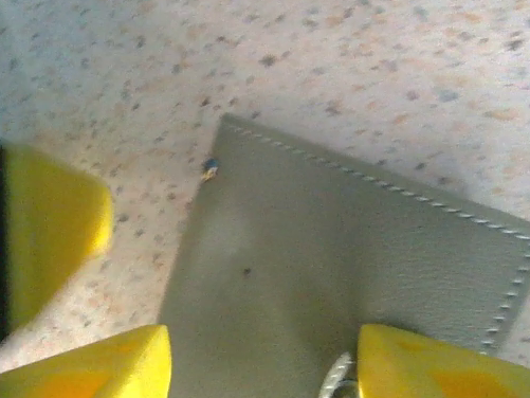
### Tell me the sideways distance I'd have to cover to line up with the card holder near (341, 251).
right 1.9cm

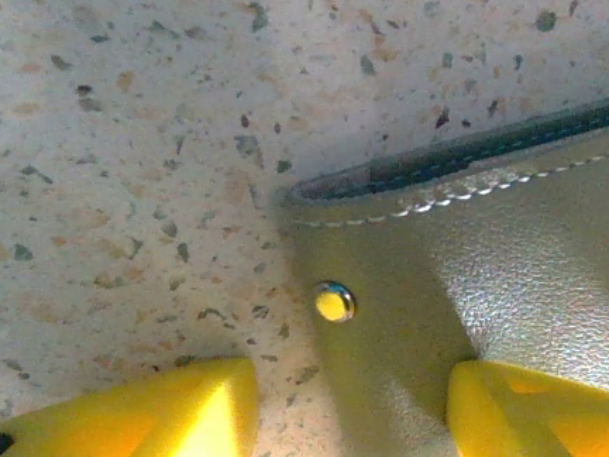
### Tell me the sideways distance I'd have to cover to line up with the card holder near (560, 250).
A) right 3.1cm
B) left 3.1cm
A)

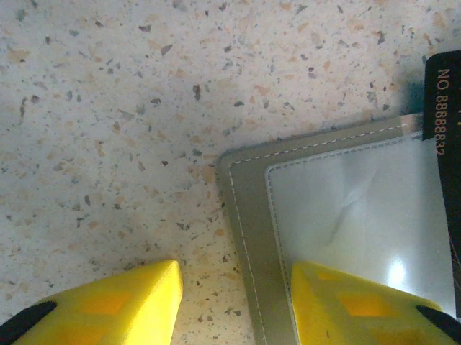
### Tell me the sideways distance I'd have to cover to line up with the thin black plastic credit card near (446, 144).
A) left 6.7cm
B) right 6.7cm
B)

